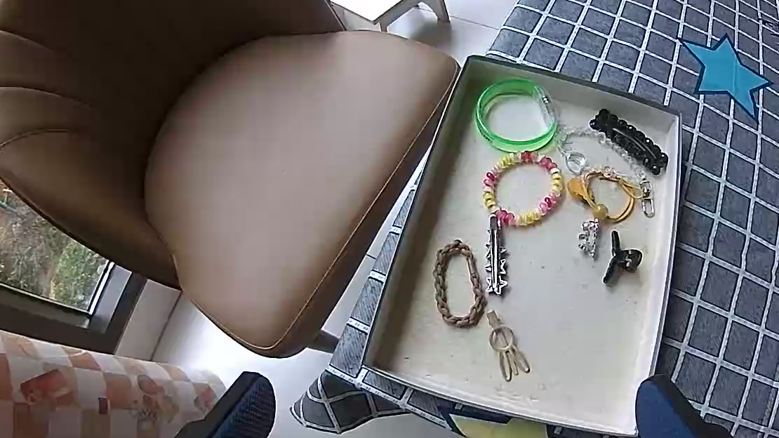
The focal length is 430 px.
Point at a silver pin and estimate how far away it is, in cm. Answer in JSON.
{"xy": [497, 255], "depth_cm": 34.6}
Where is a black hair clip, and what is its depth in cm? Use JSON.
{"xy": [633, 140], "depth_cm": 37.4}
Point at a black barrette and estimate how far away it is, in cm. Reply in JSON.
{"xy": [625, 261], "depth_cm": 33.2}
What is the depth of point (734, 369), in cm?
31.5
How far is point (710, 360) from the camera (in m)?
0.320
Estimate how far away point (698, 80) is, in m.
0.406
